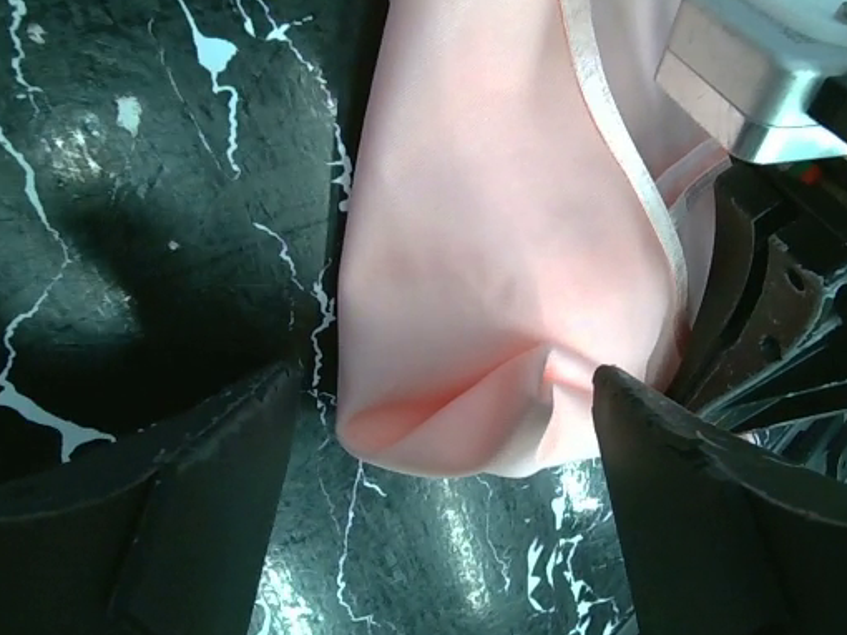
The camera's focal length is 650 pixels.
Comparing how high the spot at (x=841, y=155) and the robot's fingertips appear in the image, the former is higher.
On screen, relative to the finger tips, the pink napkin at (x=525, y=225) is higher.
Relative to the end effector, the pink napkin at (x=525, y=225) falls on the right.
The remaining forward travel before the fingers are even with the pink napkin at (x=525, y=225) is 45 millimetres.
